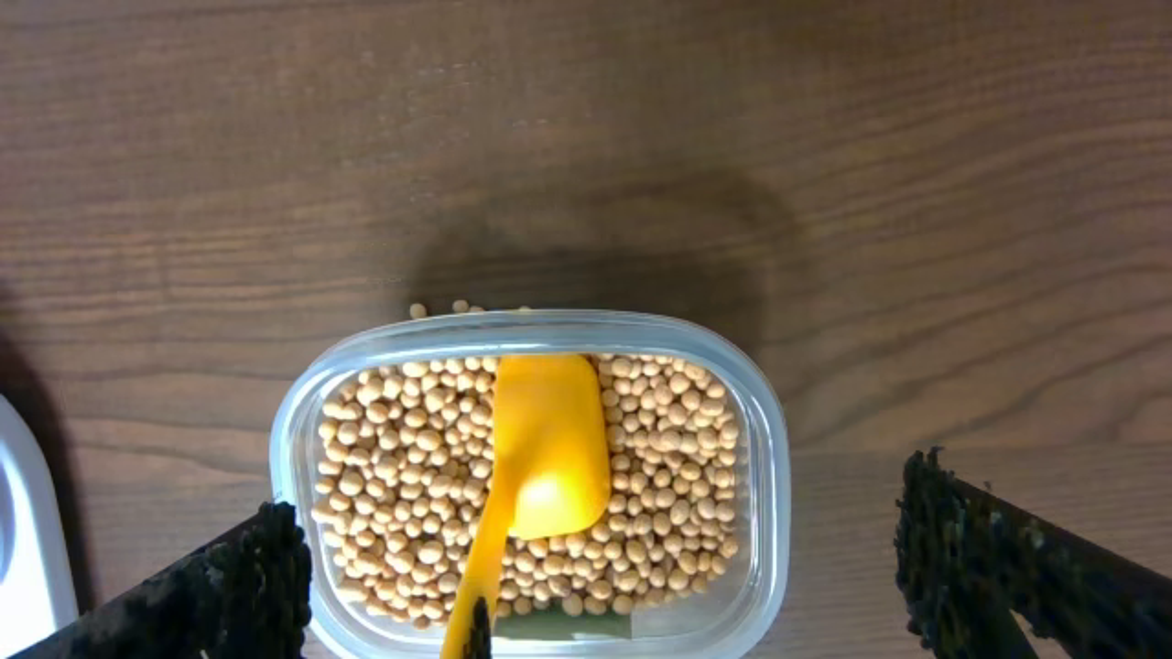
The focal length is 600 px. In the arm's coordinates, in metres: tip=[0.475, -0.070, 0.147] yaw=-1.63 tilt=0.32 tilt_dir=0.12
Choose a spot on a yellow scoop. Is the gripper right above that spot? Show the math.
Yellow scoop: pixel (552, 458)
Where the gripper would land: (599, 395)
Gap right in the image ≈ -0.014 m
Gap up in the image ≈ -0.016 m
Image right, in the arm's axes = (cos(yaw), sin(yaw)) = (cos(-1.63), sin(-1.63)) = (-0.059, -0.998)
Image up, in the arm's axes = (-sin(yaw), cos(yaw)) = (0.998, -0.059)
Move = gap right × image right + gap up × image up = -0.014 × (-0.059, -0.998) + (-0.016) × (0.998, -0.059) = (-0.015, 0.015) m
Target = tip + move = (0.475, -0.070) + (-0.015, 0.015) = (0.460, -0.055) m
Distance to move = √((-0.015)² + 0.015²) = 0.021 m
Lined up (within 0.02 m)? 0.021 ≥ 0.02, so no
